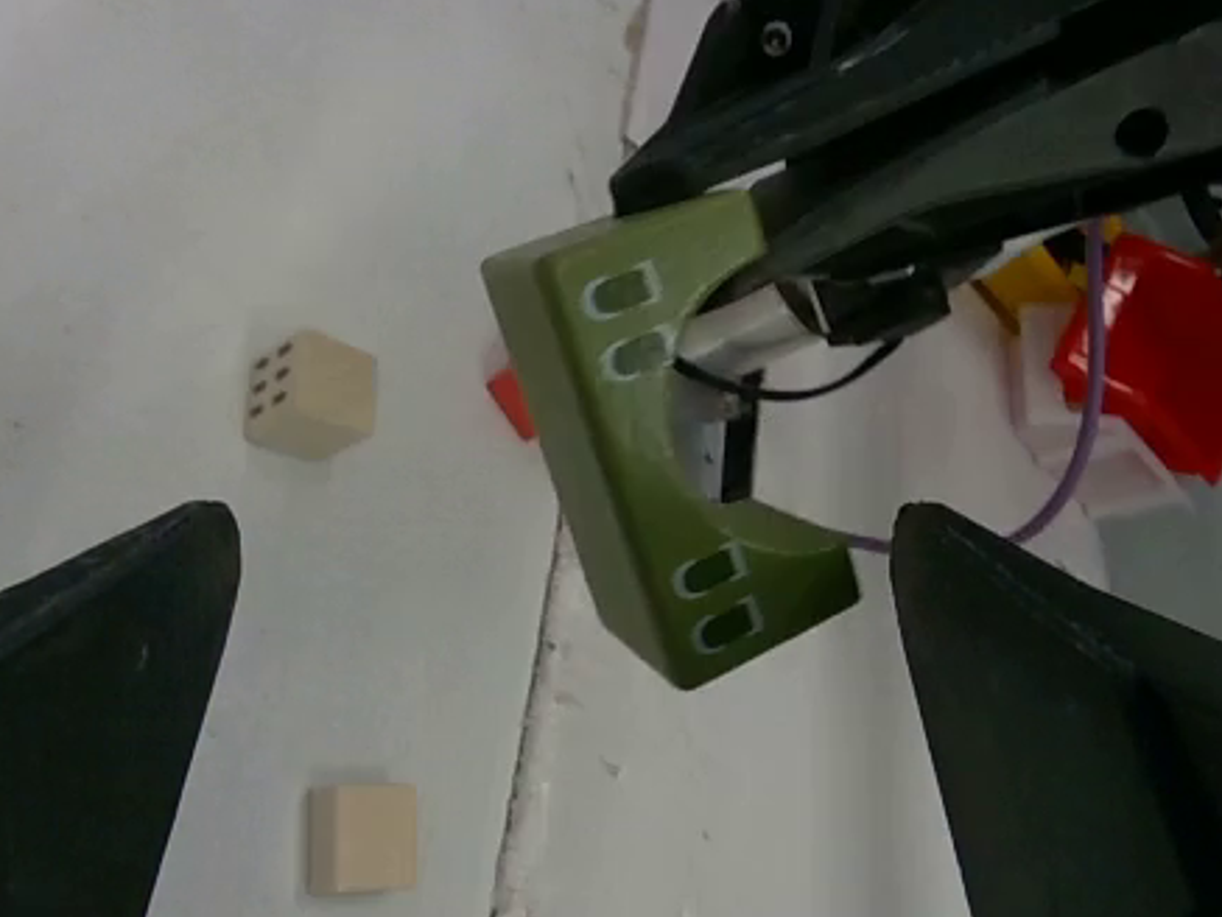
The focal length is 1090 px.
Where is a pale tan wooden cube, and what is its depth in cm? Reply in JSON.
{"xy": [311, 390], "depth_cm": 34.8}
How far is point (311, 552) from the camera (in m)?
0.361
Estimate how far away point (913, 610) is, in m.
0.141
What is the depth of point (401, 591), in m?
0.383
